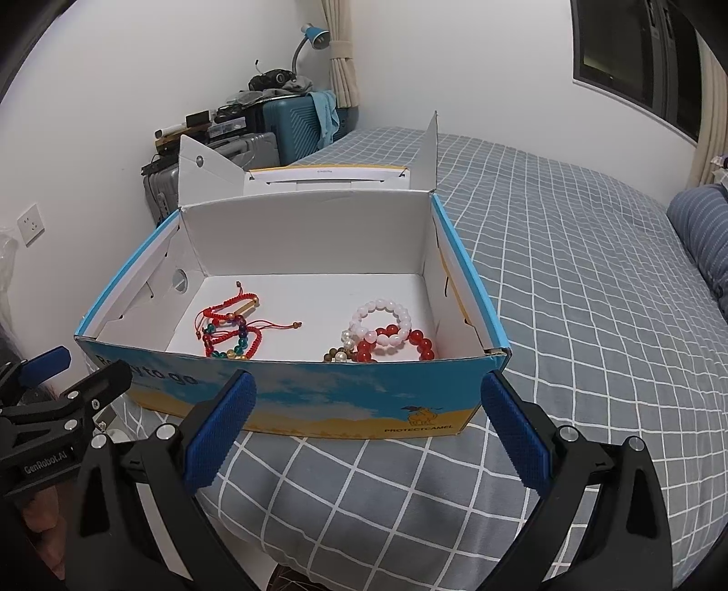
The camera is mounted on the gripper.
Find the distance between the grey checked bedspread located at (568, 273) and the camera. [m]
0.382 m.
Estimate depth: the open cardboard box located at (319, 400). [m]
0.159 m.
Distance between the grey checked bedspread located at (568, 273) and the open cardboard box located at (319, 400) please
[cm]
43.6 cm.
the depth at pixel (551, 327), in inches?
11.3 in.
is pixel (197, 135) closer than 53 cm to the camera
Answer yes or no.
No.
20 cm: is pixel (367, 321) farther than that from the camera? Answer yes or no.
Yes.
